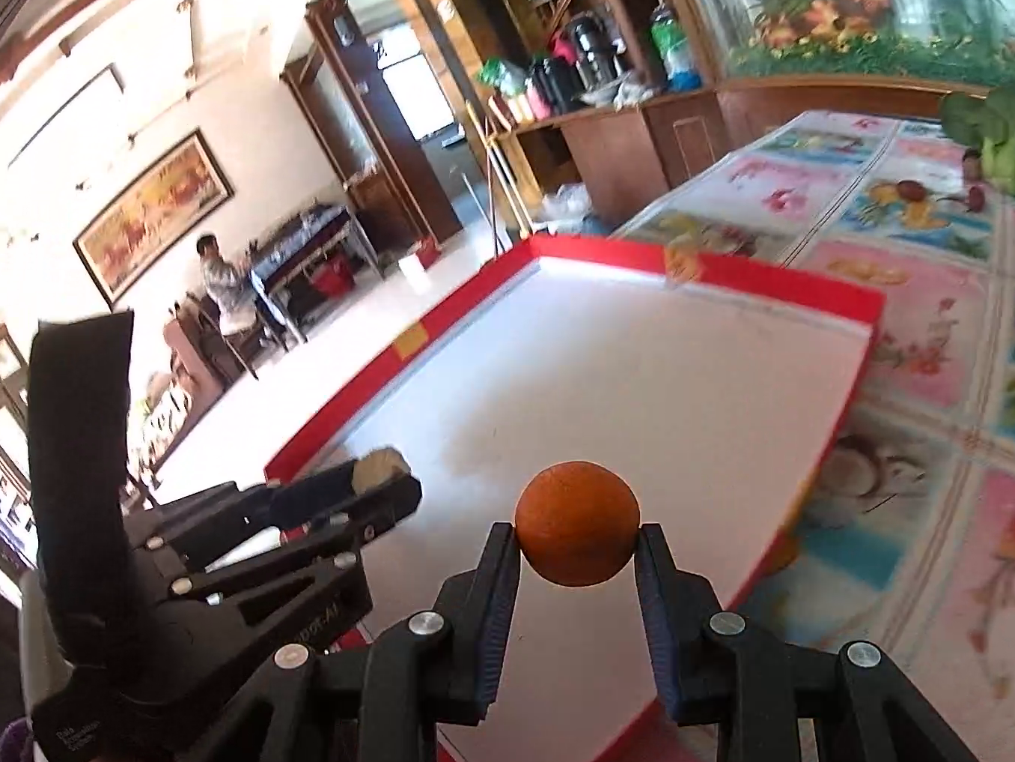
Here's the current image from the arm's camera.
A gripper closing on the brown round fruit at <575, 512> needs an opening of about 3.1 centimeters.
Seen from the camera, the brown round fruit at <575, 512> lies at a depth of 10.9 centimeters.
